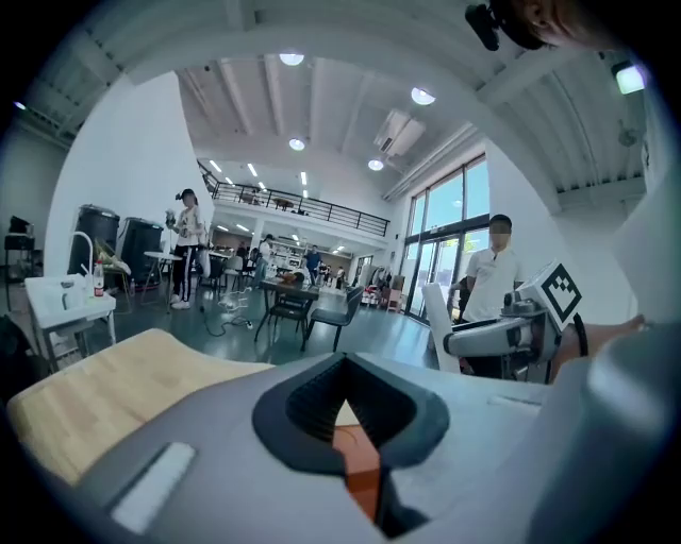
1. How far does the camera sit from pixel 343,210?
582.0 centimetres
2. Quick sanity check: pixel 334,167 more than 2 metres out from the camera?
yes
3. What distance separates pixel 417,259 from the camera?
463.5 centimetres
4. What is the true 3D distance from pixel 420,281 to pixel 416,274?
28.8 centimetres
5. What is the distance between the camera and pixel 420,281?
439.1 centimetres
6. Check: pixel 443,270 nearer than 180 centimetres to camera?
no
